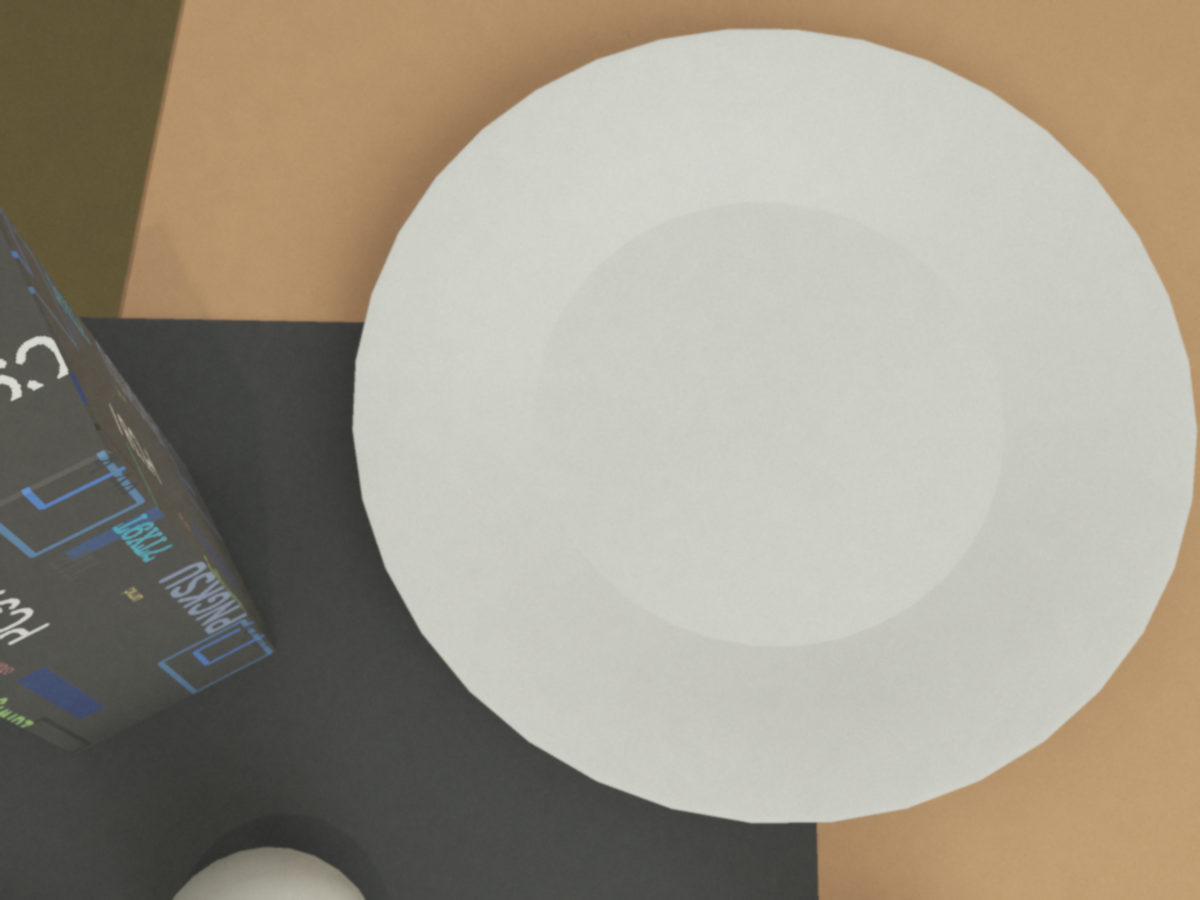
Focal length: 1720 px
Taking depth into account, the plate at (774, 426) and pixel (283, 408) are 6.3 inches apart.
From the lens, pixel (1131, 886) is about 20.4 inches away.
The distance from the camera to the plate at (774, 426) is 22.0 inches.
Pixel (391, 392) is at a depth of 21.4 inches.
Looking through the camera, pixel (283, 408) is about 22.1 inches away.
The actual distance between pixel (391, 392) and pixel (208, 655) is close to 4.0 inches.
